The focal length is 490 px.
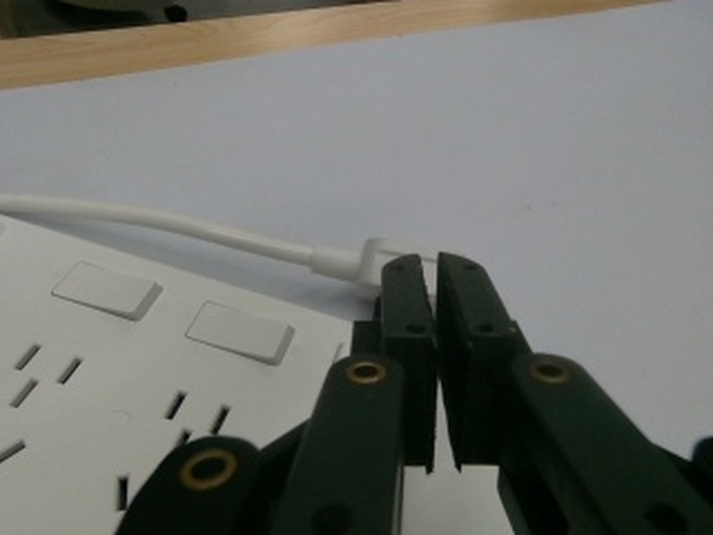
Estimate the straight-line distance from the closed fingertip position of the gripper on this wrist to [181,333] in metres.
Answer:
0.075

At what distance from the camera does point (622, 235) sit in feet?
0.750

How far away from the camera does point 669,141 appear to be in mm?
287

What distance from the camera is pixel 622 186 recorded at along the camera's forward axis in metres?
0.253

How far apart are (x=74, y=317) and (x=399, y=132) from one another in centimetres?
18.2

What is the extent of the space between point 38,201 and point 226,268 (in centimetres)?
7.5

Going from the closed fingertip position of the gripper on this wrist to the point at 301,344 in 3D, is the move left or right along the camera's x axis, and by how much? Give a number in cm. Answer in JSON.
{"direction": "left", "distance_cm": 3.1}

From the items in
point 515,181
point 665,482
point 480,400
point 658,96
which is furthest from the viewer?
point 658,96

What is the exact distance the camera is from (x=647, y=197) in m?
0.249

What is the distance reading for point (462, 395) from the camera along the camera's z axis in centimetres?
6.9

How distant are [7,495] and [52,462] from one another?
1.0cm

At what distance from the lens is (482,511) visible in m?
0.122

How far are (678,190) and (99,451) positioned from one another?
0.288 m

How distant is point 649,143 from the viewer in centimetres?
28.2

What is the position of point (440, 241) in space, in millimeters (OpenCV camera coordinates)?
(37, -11, 214)

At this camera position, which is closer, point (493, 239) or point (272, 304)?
point (272, 304)

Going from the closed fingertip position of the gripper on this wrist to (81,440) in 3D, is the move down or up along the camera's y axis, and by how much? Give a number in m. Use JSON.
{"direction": "down", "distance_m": 0.036}

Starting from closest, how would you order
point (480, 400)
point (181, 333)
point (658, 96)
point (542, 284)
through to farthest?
point (480, 400), point (181, 333), point (542, 284), point (658, 96)

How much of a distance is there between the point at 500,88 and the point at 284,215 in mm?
178

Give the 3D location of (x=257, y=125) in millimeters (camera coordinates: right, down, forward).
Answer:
(-51, -74, 254)

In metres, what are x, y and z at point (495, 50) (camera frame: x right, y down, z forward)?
(0.099, -0.154, 0.338)

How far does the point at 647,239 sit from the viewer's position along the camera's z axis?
0.748 feet

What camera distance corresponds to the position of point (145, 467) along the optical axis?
121 millimetres

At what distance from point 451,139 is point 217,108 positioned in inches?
4.99

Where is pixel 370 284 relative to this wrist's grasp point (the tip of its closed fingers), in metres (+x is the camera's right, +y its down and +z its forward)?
(-0.010, -0.002, 0.047)

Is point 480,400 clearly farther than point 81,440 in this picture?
No

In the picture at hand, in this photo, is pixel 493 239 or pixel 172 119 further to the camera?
pixel 172 119
